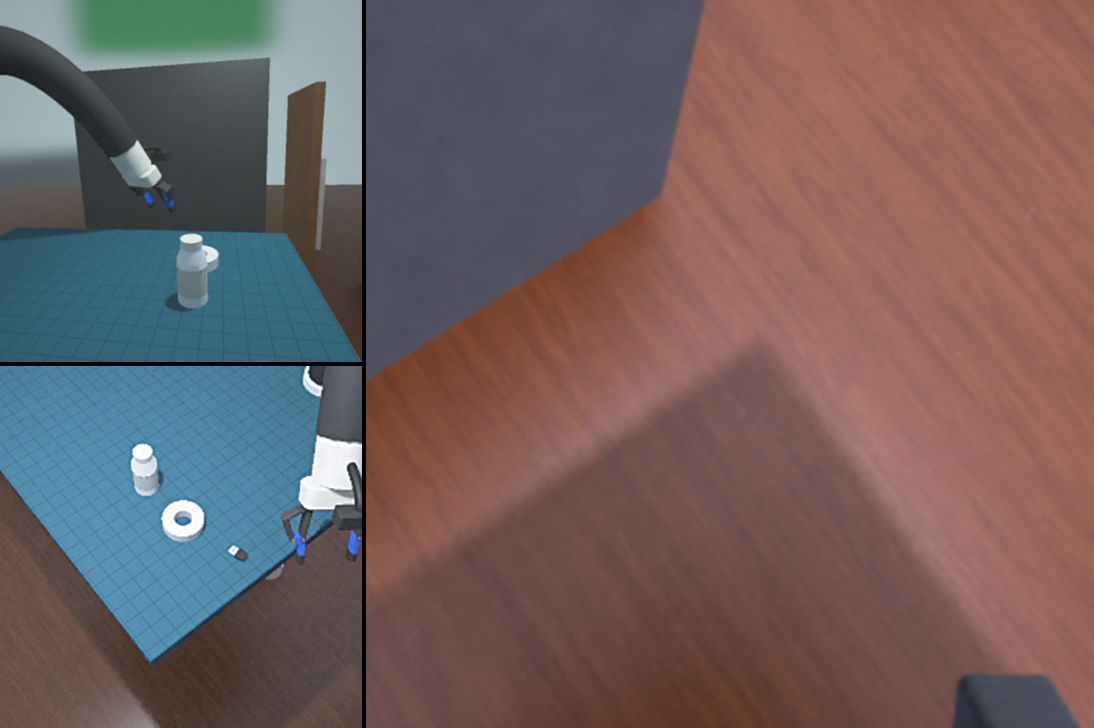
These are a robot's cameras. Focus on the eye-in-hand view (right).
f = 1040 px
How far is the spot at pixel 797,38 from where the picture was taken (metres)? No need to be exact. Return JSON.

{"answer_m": 1.13}

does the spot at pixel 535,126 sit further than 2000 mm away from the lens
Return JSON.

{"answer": false}

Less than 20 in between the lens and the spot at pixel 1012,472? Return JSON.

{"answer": false}

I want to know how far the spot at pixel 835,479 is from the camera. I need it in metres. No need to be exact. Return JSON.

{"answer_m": 1.03}

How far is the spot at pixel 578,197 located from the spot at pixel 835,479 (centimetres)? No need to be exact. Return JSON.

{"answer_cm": 37}

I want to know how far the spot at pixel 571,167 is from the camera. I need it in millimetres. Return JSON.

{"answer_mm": 831}

